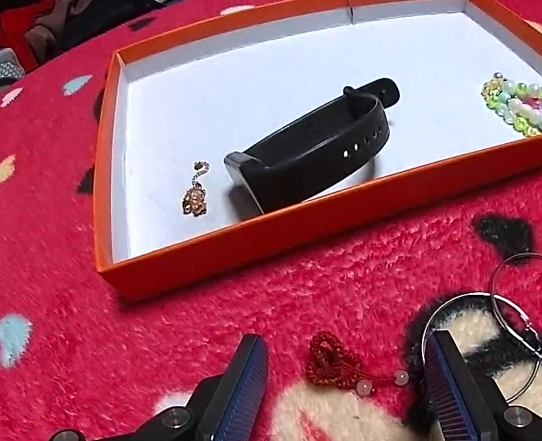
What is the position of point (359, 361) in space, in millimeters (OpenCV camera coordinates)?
(32, 53, 137)

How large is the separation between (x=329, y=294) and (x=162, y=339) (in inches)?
2.91

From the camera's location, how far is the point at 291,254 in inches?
6.76

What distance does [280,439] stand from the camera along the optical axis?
0.414 ft

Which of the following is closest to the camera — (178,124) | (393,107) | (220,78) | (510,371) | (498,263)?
(510,371)

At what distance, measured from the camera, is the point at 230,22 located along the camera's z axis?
0.266 metres

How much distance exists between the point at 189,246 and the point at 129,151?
4.45 inches

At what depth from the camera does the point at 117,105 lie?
0.780 ft

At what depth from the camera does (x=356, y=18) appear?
0.281 metres

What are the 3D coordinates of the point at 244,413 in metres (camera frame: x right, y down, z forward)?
(-0.008, 0.049, 0.092)

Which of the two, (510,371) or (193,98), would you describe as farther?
(193,98)

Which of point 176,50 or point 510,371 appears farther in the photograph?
point 176,50

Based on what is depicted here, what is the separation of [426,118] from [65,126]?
0.265 meters

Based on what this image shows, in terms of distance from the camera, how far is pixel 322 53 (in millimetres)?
262

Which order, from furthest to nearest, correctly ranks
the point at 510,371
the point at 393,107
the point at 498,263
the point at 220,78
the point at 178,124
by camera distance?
1. the point at 220,78
2. the point at 178,124
3. the point at 393,107
4. the point at 498,263
5. the point at 510,371

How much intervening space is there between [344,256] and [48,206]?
0.620ft

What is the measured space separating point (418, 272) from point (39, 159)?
0.272 m

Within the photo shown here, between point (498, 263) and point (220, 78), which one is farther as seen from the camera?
point (220, 78)

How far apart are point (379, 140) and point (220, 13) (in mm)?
271

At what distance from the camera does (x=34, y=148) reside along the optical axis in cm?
27.2

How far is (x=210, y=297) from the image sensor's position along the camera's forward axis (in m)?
0.166

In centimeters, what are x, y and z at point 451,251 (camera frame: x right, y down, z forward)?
(7.8, 1.3, 15.7)

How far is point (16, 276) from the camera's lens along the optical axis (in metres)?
0.198
